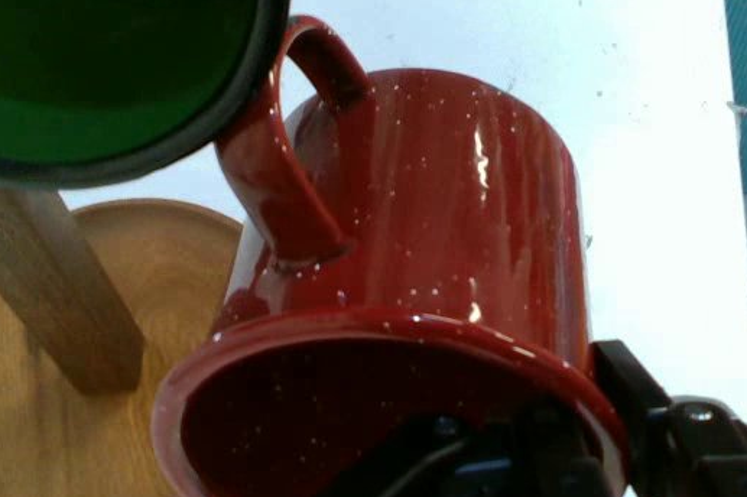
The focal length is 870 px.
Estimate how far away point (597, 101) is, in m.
0.43
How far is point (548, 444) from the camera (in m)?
0.13
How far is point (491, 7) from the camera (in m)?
0.46
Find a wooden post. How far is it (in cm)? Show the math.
Position in the image: (29, 247)
Endpoints: (15, 310), (96, 259)
Size in pixels = sqrt((96 - 15)^2 + (310 - 259)^2) = 96 px
Real size ≈ 2.9 cm
Distance = focal length * real size / size in pixels = 870 * 2.9 / 96 = 26.3 cm
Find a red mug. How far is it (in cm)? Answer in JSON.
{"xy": [408, 279], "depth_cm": 14.1}
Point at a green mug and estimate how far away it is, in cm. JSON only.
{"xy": [129, 12], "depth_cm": 16.7}
